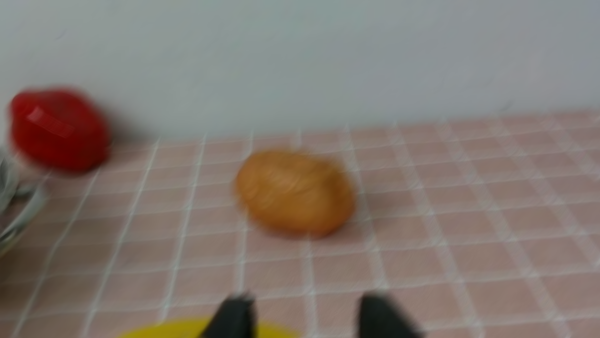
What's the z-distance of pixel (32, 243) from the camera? roughly 0.412 metres
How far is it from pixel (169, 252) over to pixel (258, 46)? roughly 0.212 metres
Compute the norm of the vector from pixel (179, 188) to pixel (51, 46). roughly 0.179 metres
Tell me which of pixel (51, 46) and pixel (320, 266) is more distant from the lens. pixel (51, 46)
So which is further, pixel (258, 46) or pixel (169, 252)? pixel (258, 46)
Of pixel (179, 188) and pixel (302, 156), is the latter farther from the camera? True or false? false
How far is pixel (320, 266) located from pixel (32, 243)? roughly 0.210 metres
